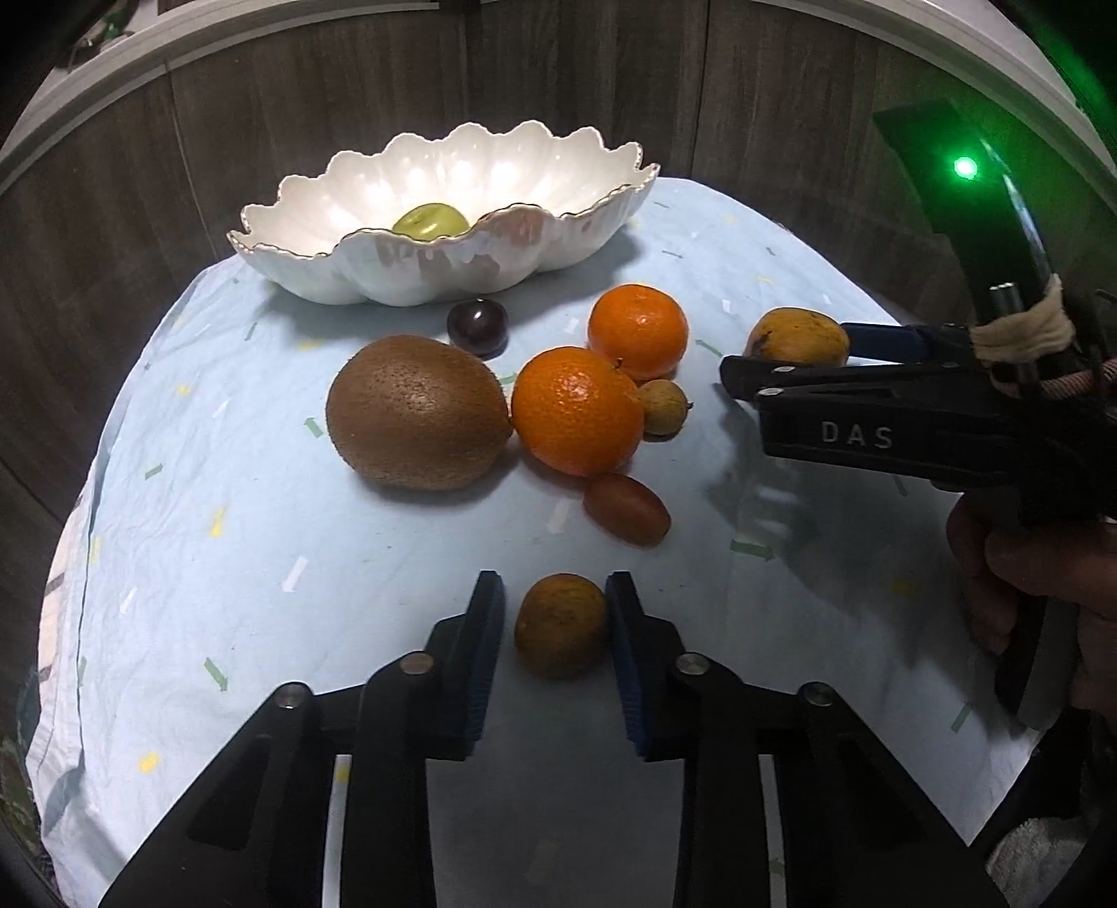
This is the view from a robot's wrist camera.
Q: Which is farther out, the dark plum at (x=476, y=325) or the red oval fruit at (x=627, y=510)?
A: the dark plum
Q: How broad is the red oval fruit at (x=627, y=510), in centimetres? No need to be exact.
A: around 2 centimetres
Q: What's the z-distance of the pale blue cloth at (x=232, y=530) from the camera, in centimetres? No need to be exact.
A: around 14 centimetres
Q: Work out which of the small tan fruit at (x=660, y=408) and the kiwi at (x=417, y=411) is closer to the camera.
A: the kiwi
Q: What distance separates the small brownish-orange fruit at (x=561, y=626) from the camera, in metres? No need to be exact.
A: around 0.10 metres
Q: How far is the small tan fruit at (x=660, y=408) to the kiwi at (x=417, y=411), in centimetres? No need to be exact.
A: around 9 centimetres
